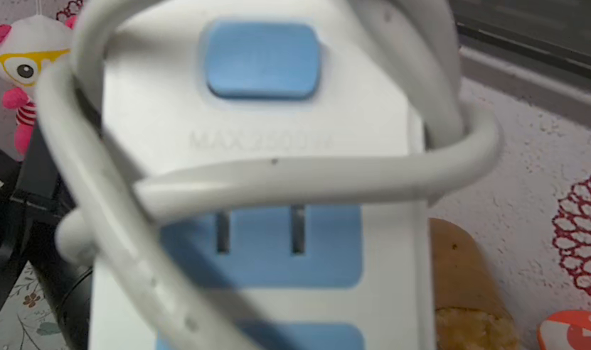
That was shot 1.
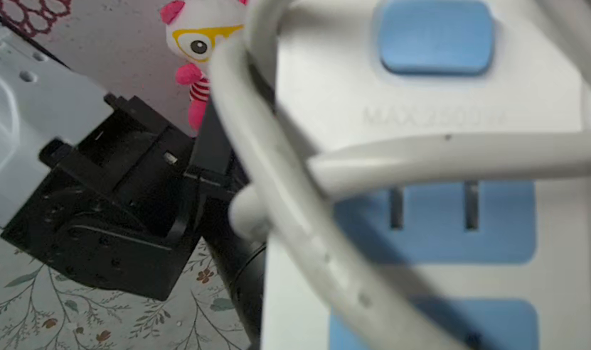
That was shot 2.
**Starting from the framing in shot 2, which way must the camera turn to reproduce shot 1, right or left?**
right

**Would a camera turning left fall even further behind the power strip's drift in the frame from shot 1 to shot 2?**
yes

